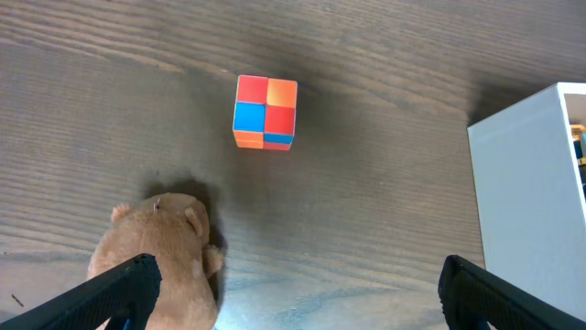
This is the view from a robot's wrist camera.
### How much jaw opening does the cube @ (x=263, y=125) require?
The cube @ (x=263, y=125) is approximately 1.9 inches in width.

### Depth of the cube @ (x=263, y=125) from the viewer?
From where the picture was taken, the cube @ (x=263, y=125) is about 9.5 inches away.

